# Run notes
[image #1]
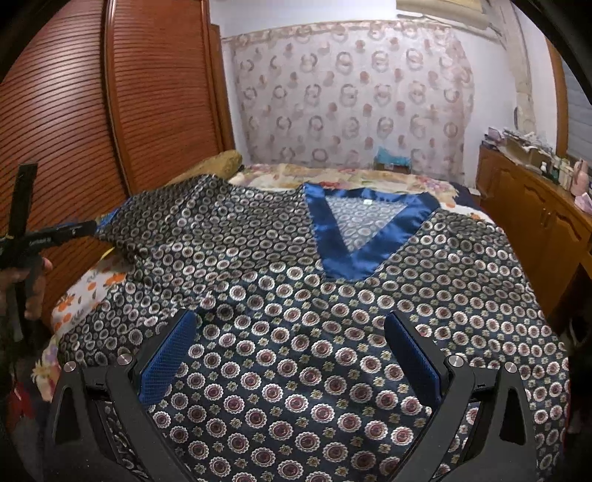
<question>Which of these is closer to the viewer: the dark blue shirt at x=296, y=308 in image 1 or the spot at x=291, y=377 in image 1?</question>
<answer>spot at x=291, y=377 in image 1</answer>
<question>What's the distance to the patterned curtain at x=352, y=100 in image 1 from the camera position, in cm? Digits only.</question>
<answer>168.2</answer>
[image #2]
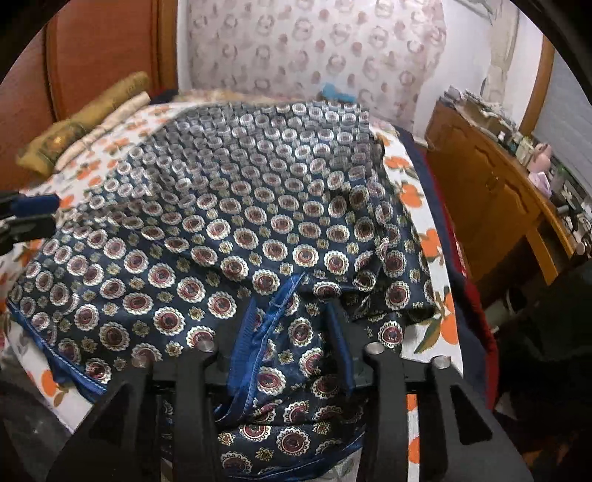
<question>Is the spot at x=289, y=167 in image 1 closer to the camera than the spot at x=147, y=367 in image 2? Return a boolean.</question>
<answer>false</answer>
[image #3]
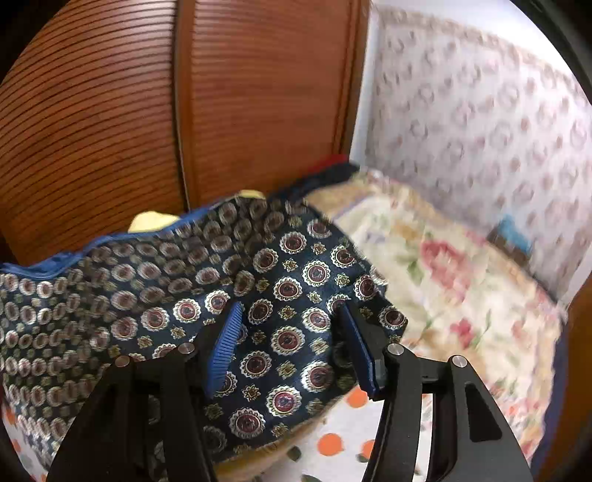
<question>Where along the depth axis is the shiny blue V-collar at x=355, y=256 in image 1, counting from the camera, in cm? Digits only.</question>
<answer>25.6</answer>
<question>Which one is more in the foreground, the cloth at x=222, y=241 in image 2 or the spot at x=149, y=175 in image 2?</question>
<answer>cloth at x=222, y=241 in image 2</answer>
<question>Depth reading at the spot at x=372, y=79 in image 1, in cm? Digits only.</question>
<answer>150.7</answer>
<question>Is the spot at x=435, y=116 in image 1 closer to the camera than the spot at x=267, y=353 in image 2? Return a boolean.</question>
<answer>false</answer>
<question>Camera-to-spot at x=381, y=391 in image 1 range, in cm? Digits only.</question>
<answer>12.5</answer>
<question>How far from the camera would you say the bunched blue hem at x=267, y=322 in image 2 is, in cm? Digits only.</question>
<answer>10.7</answer>
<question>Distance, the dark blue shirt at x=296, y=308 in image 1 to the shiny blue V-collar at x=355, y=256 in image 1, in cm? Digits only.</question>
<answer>9.8</answer>
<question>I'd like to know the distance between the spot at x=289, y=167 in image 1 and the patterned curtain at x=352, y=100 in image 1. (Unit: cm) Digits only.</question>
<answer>96.3</answer>
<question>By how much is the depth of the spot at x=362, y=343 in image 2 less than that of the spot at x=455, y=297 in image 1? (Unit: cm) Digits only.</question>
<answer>10.0</answer>
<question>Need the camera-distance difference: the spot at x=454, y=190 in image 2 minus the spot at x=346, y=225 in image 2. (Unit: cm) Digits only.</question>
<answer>109.9</answer>
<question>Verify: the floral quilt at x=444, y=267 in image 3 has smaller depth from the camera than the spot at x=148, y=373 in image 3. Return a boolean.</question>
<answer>false</answer>
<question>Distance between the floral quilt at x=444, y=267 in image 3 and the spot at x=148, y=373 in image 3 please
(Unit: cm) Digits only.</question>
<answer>87.3</answer>
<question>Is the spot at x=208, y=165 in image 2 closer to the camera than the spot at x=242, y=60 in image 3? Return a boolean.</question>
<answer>true</answer>
